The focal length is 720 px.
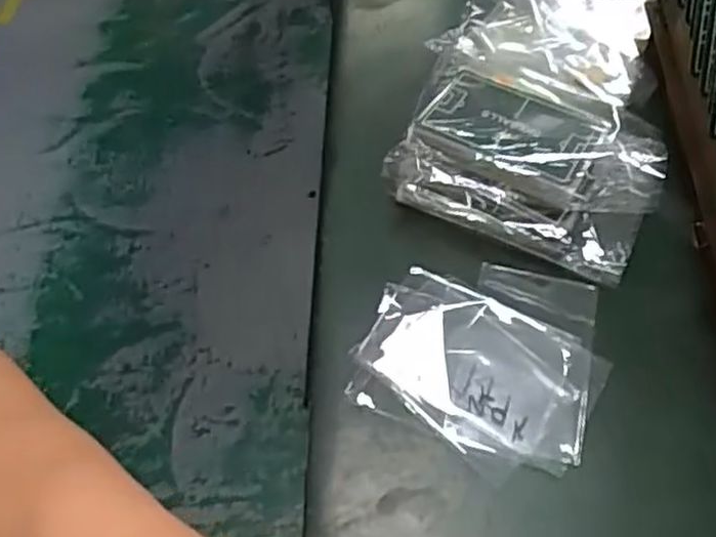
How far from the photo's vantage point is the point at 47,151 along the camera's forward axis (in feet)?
4.86

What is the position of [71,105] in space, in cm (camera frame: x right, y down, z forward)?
(-59.1, -34.7, 155.8)

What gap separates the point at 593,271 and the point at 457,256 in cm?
6.7

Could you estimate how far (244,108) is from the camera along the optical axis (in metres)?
1.54

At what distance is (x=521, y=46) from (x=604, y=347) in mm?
233

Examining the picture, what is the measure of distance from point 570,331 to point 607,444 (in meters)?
0.05

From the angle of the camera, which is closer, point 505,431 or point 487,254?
point 505,431

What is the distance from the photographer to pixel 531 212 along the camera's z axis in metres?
0.34

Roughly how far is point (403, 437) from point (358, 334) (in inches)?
1.98

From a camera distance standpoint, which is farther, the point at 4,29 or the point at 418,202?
the point at 4,29

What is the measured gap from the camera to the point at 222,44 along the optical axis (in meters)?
1.71

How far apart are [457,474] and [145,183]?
1.25 metres

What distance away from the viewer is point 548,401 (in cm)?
31.4

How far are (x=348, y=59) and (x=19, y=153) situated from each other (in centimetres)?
122.3

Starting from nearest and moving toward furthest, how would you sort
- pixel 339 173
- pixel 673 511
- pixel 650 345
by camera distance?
1. pixel 673 511
2. pixel 650 345
3. pixel 339 173

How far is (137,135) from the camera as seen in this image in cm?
152.6

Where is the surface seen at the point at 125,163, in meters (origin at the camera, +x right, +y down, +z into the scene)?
(-0.438, -0.207, 1.432)

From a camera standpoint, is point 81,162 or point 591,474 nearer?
point 591,474

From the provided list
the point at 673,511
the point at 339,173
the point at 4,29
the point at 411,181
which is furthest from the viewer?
the point at 4,29

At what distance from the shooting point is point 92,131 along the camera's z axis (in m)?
1.54

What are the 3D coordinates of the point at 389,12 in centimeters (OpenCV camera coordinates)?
(2.2, -17.7, 48.0)

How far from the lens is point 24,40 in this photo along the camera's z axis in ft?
5.71

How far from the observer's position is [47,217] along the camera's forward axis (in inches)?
53.78
